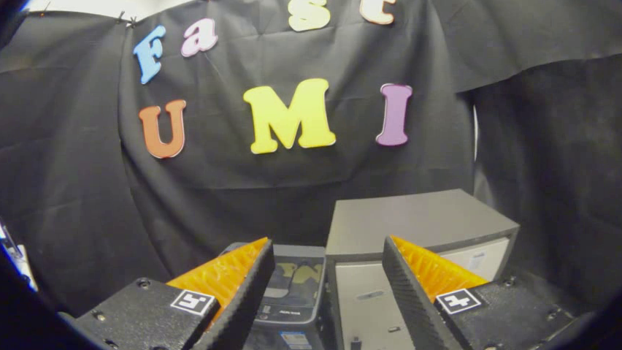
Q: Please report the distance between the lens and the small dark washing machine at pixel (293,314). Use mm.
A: Approximately 475 mm.
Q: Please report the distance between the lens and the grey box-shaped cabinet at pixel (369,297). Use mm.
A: Approximately 393 mm.
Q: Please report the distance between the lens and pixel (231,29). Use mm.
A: Approximately 850 mm.
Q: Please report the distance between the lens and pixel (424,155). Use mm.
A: Approximately 879 mm.
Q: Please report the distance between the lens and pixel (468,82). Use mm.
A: Approximately 673 mm.
